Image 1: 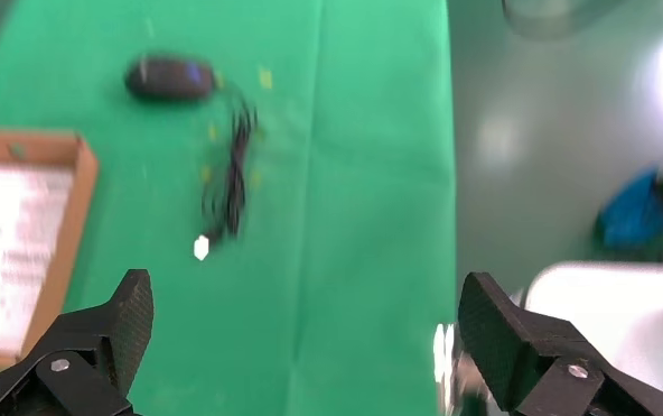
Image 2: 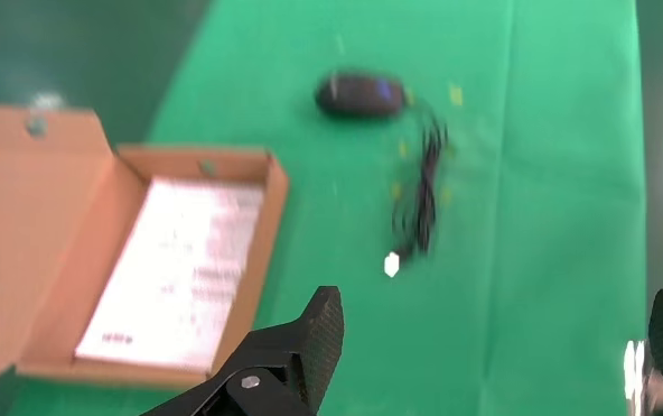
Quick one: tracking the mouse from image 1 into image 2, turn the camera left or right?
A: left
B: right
B
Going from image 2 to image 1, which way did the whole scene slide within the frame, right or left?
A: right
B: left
B
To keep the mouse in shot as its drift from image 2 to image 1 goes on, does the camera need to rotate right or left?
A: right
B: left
B
